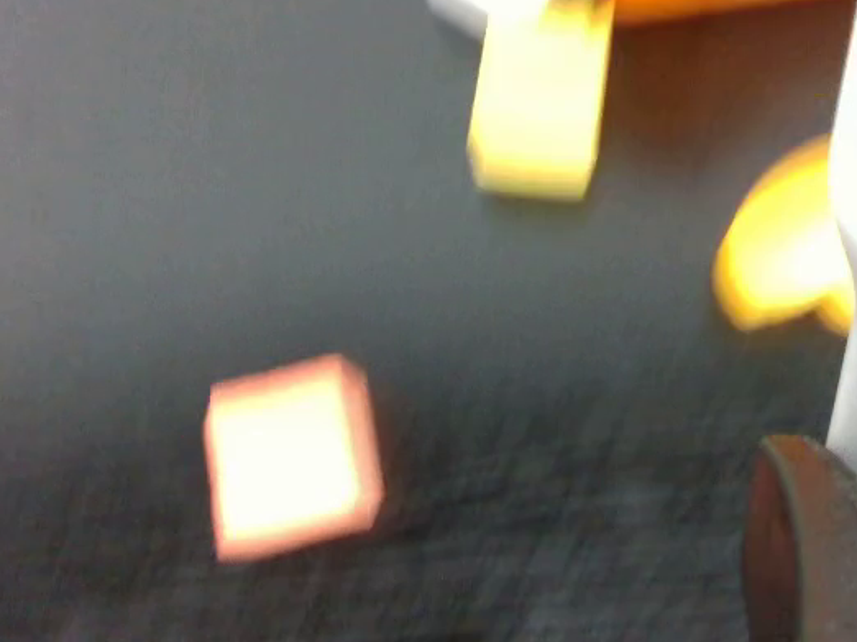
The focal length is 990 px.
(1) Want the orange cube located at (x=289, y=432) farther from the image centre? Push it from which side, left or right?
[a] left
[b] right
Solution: b
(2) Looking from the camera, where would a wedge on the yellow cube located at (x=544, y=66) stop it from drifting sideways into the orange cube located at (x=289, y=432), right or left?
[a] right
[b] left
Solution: b
